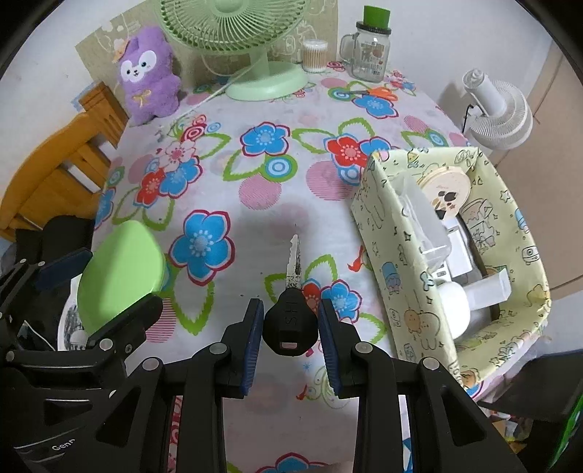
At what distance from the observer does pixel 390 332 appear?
203 mm

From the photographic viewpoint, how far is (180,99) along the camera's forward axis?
388mm

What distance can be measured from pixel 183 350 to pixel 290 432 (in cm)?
14.3

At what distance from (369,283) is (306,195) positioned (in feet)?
0.411

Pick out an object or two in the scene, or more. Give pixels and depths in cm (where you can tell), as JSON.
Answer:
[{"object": "wooden chair", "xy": [61, 167]}, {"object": "green desk fan", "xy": [251, 47]}, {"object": "glass jar mug", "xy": [370, 50]}, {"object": "key", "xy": [290, 321], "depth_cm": 11.6}, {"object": "cotton swab tub", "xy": [315, 54]}, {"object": "pale yellow patterned fabric bin", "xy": [394, 254], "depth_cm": 15.9}]

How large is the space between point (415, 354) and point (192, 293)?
22.8 centimetres

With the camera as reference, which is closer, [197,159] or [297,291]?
[297,291]

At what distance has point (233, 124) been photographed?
0.327 metres

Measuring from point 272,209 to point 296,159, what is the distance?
0.085m

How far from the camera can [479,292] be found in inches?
6.09

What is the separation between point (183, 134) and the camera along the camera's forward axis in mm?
333

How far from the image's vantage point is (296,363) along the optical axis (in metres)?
0.199

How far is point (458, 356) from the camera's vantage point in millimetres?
140

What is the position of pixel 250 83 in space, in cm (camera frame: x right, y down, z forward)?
(-7.6, -32.3, 34.6)

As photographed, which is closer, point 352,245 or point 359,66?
point 352,245

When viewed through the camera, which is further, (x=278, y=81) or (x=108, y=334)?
(x=278, y=81)

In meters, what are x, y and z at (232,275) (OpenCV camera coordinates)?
(-0.062, 0.028, 0.235)

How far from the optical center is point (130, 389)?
0.156 feet
